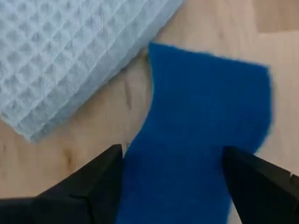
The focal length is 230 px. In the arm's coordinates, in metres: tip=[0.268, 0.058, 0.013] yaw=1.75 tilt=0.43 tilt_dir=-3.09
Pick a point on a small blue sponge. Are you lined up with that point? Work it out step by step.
Small blue sponge: pixel (203, 108)
Going straight down, the gripper lands at: (174, 153)
Gap right in the picture ≈ 0.014 m
Gap up in the picture ≈ 0.023 m
Picture right, in the arm's axes = (cos(yaw), sin(yaw)) = (cos(1.75), sin(1.75)) = (-0.178, 0.984)
Picture up, in the arm's axes = (-sin(yaw), cos(yaw)) = (-0.984, -0.178)
Move = gap right * picture right + gap up * picture up = 0.014 * (-0.178, 0.984) + 0.023 * (-0.984, -0.178) = (-0.025, 0.010) m
Target = tip + move = (0.268, 0.058) + (-0.025, 0.010) = (0.243, 0.068) m
Length of the move = sqrt((-0.025)^2 + 0.010^2) = 0.027 m
Lined up (within 0.02 m)? 0.027 >= 0.02, so no
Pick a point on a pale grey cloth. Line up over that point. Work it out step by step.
Pale grey cloth: pixel (47, 50)
Going straight down, the gripper lands at: (174, 153)
Gap right in the picture ≈ -0.053 m
Gap up in the picture ≈ 0.042 m
Picture right, in the arm's axes = (cos(yaw), sin(yaw)) = (cos(1.75), sin(1.75)) = (-0.178, 0.984)
Picture up, in the arm's axes = (-sin(yaw), cos(yaw)) = (-0.984, -0.178)
Move = gap right * picture right + gap up * picture up = -0.053 * (-0.178, 0.984) + 0.042 * (-0.984, -0.178) = (-0.032, -0.060) m
Target = tip + move = (0.268, 0.058) + (-0.032, -0.060) = (0.236, -0.002) m
Length of the move = sqrt((-0.032)^2 + (-0.060)^2) = 0.068 m
Already lined up (within 0.02 m)? 0.068 >= 0.02, so no
